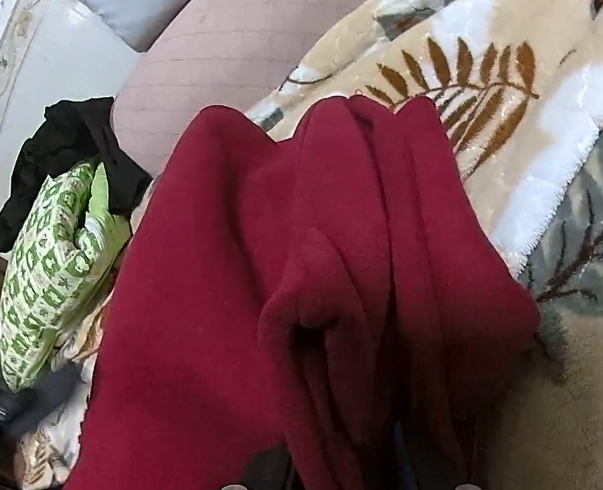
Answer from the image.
**Give me the depth of point 592,384.
(A) 170 mm
(B) 359 mm
(C) 80 mm**
(C) 80 mm

**Could you estimate how far point 273,31 is from the camera?
(A) 757 mm
(B) 374 mm
(C) 1531 mm
(D) 185 mm**
(B) 374 mm

**Camera distance of point 560,170?
(A) 116 mm
(B) 1214 mm
(C) 555 mm
(D) 254 mm**
(A) 116 mm

**From the camera, how far is point 15,307?
(A) 1077 mm
(B) 547 mm**
(B) 547 mm

**Hey, which is nearer the camera, point 76,78 or point 378,133?
(A) point 378,133
(B) point 76,78**
(A) point 378,133

**how far point 76,78 from point 15,307
(A) 298 mm
(B) 491 mm
(C) 109 mm
(D) 180 mm**
(B) 491 mm

